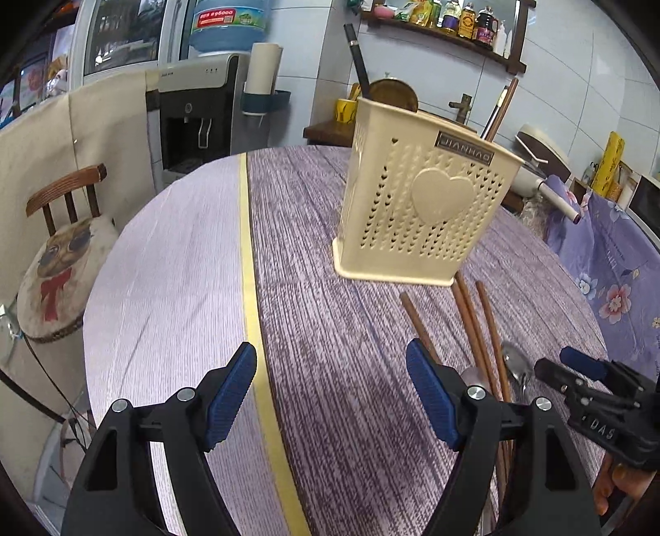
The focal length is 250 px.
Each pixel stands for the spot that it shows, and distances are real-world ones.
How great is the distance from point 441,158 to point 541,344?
23.8cm

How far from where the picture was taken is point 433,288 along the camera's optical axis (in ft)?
0.80

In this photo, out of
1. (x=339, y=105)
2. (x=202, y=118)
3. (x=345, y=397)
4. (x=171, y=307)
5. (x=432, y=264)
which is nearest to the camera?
(x=345, y=397)

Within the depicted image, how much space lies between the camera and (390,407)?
0.15 m

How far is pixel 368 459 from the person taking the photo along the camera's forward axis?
12.3cm

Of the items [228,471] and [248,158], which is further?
[248,158]

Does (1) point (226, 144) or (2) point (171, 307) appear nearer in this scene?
(2) point (171, 307)

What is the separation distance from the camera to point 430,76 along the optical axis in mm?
801

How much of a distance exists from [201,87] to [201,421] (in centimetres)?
79.9

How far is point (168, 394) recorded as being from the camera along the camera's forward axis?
126 mm

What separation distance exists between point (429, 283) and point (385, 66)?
3.730 ft

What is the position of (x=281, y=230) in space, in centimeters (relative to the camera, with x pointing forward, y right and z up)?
(27.2, -5.5, 5.1)

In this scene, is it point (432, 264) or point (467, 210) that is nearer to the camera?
point (467, 210)

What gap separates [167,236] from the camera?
0.764ft

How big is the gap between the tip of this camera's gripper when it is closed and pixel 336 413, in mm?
53

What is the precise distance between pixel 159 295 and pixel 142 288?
0.077ft

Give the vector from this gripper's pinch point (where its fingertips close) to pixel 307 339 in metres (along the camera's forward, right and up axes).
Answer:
(0.050, -0.017, -0.011)

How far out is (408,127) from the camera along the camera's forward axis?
13.7 centimetres

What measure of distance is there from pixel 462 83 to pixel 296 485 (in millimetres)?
1335

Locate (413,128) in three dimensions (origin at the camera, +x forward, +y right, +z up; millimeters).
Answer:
(138, 54, 96)

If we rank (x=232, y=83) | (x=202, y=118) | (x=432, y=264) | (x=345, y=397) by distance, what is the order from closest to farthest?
(x=345, y=397) → (x=432, y=264) → (x=232, y=83) → (x=202, y=118)

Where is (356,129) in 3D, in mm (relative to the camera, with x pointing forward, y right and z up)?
(179, 21, 119)

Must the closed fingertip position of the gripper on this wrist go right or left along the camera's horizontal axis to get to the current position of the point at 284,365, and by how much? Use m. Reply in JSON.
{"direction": "left", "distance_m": 0.032}

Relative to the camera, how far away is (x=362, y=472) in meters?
0.12

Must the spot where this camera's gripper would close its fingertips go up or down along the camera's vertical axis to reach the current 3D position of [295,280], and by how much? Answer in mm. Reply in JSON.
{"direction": "up", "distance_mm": 31}

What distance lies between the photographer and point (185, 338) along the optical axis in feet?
0.52

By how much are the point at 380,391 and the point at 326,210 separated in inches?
9.18
